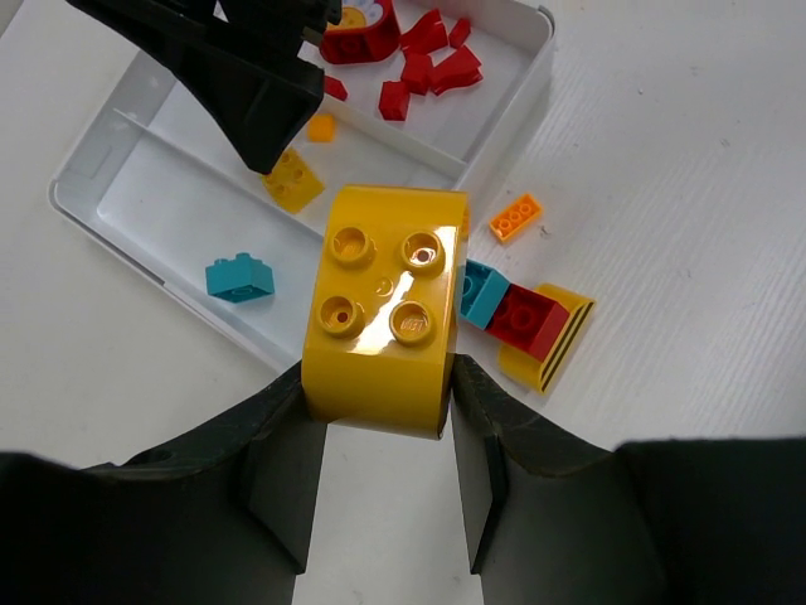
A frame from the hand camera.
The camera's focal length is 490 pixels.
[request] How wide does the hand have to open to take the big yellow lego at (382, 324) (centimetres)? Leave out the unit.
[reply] 3.2
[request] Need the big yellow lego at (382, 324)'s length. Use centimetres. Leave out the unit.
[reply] 5.8
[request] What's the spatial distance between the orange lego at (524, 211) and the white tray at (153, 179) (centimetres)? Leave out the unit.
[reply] 28.1
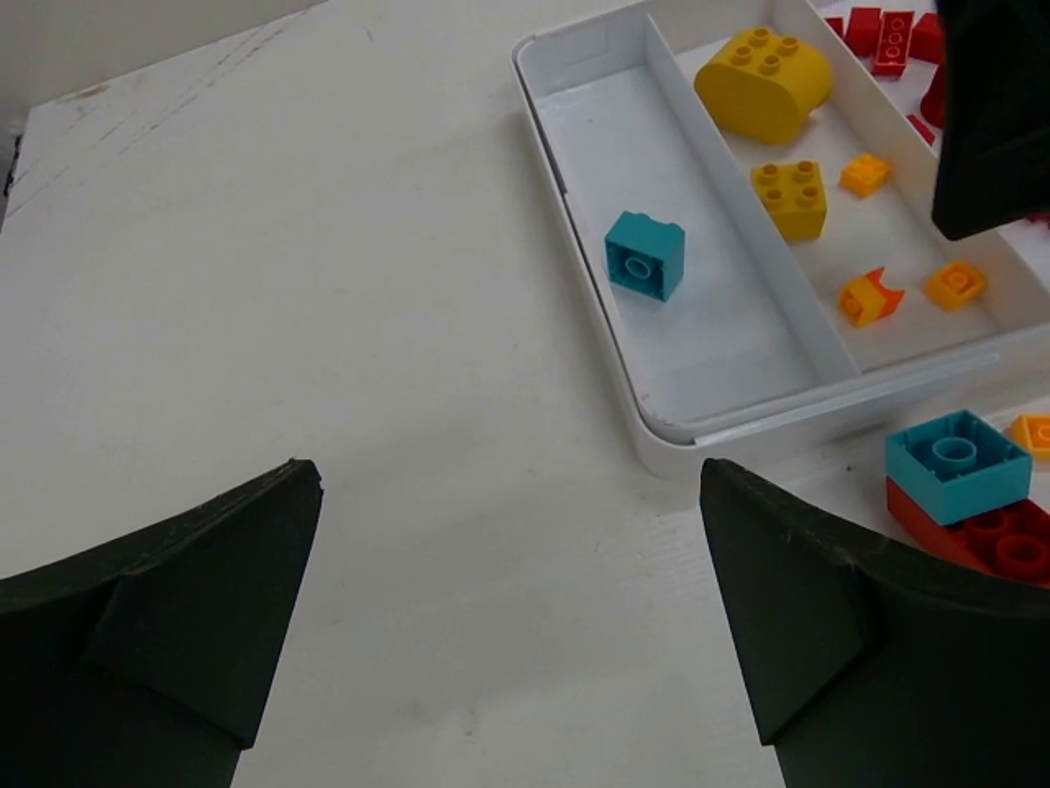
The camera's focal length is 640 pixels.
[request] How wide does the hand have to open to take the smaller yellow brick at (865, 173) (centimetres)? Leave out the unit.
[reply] 2.1
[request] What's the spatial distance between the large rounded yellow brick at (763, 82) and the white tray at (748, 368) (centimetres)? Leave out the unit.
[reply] 14.8
